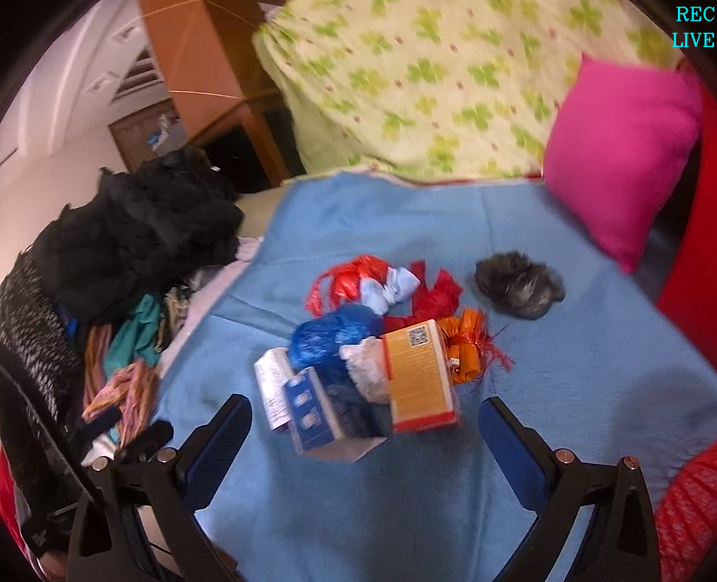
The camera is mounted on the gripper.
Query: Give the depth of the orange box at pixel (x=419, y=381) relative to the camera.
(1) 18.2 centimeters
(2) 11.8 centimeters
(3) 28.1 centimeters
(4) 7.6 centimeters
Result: 1
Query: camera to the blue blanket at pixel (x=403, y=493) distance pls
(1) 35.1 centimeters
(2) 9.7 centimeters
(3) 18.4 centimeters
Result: 3
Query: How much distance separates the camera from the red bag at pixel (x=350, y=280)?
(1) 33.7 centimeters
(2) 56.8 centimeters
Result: 1
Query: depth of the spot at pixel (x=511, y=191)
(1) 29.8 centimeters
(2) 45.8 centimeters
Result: 2
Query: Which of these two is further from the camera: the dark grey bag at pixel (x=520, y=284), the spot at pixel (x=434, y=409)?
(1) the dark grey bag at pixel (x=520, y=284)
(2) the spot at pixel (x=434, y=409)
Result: 1
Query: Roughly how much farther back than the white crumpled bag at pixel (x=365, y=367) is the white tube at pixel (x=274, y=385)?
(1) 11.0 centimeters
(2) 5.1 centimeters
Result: 2
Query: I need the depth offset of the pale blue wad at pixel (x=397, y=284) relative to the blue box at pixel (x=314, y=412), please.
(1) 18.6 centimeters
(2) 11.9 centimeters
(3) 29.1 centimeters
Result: 2
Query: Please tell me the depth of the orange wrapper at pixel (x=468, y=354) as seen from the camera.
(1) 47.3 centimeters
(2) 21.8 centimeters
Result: 2
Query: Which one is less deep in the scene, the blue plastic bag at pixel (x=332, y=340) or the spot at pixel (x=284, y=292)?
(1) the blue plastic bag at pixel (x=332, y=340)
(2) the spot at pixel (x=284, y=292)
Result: 1
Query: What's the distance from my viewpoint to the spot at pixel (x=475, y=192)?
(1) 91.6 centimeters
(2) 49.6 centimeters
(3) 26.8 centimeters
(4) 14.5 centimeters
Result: 2
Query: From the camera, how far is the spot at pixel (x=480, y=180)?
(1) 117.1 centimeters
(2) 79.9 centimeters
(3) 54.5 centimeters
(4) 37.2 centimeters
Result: 3
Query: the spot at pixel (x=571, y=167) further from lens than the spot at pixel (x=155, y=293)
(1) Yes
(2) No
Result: 2
